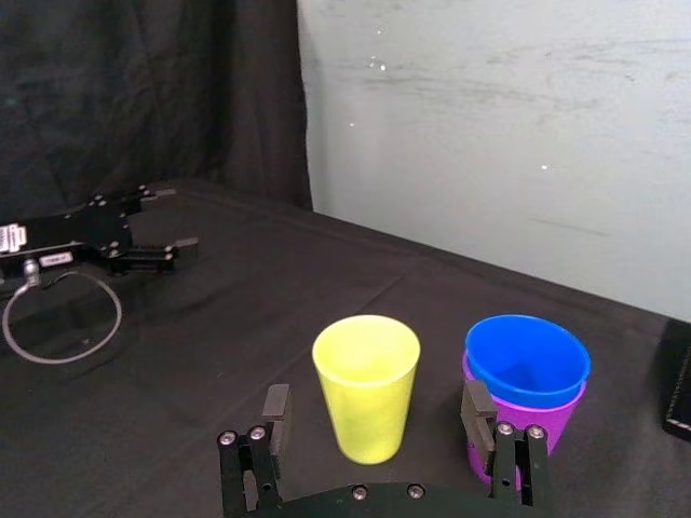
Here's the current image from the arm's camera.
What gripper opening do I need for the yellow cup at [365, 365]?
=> Around 2.2 inches across.
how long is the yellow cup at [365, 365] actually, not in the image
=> It comes to about 3.7 inches.
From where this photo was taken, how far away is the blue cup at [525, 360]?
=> 10.5 inches.
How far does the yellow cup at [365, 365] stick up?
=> It's 3.2 inches tall.
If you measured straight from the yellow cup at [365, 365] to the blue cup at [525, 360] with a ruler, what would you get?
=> They're about 4.1 inches apart.
